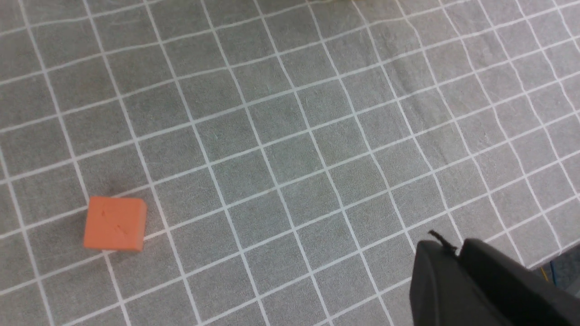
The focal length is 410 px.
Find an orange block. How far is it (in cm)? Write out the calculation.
Position in the image: (118, 214)
Opposite edges: (114, 249), (116, 198)
Span in pixels = √((116 − 114)² + (249 − 198)²) = 51 px
True span ≈ 3.6 cm
Depth = focal length × true span ÷ span in pixels = 410 × 3.6 ÷ 51 = 28.9 cm
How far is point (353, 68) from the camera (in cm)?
40.8
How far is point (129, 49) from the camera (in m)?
0.359
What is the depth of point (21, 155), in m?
0.319
